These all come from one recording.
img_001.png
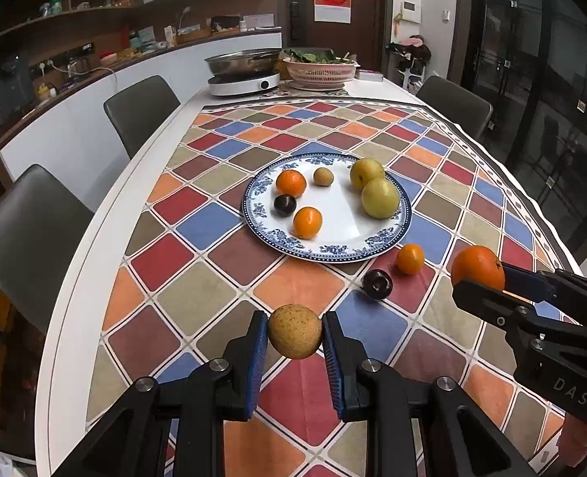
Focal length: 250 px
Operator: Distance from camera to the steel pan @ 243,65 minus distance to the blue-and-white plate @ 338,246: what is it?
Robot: 37.2 cm.
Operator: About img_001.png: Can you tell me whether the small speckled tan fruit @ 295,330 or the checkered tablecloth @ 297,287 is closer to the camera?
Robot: The small speckled tan fruit.
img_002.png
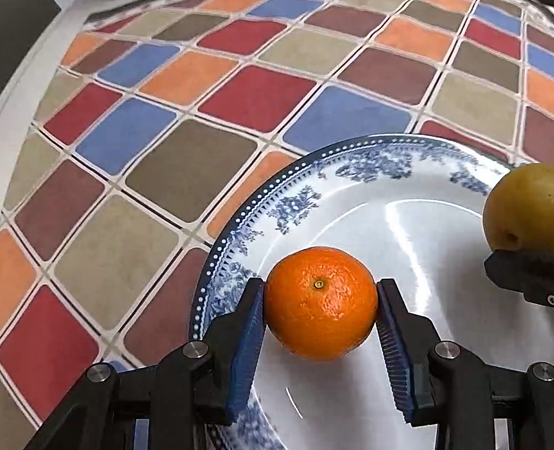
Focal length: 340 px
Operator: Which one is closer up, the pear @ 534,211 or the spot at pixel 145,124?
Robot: The pear @ 534,211.
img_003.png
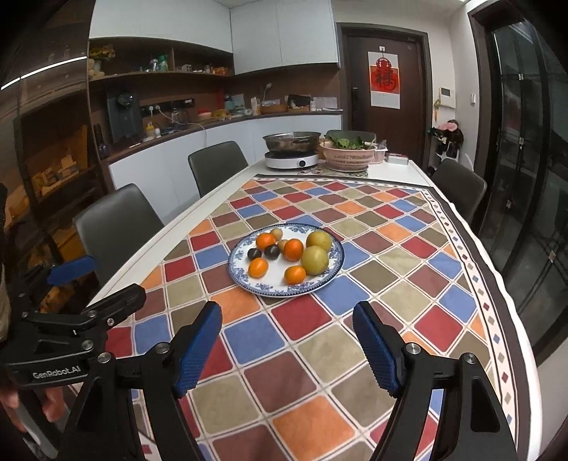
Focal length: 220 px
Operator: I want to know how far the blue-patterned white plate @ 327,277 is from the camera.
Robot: 35.1 cm.
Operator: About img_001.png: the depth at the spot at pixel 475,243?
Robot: 27.9 cm.
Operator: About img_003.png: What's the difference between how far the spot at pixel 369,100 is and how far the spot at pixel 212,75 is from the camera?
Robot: 35.7 cm.
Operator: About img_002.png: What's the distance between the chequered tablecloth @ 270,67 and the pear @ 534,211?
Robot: 22.3 cm.
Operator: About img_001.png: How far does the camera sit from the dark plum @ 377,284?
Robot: 21.8 cm.
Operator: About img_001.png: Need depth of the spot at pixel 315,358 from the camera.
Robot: 19.6 cm.
